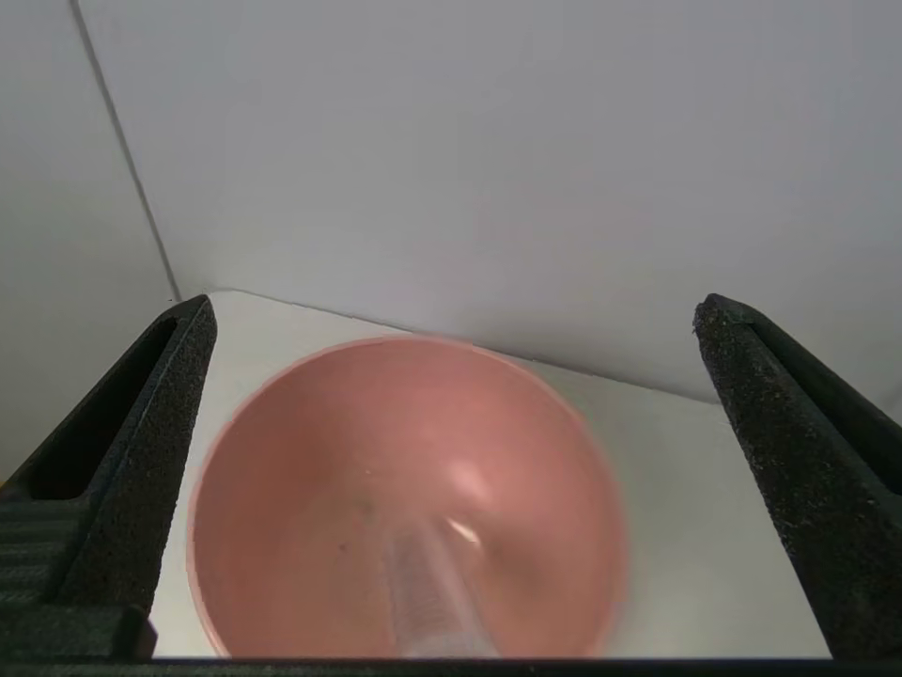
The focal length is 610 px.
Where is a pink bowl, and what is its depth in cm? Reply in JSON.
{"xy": [401, 429], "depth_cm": 27.9}
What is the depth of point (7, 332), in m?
0.465
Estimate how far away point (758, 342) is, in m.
0.099
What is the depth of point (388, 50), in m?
0.234
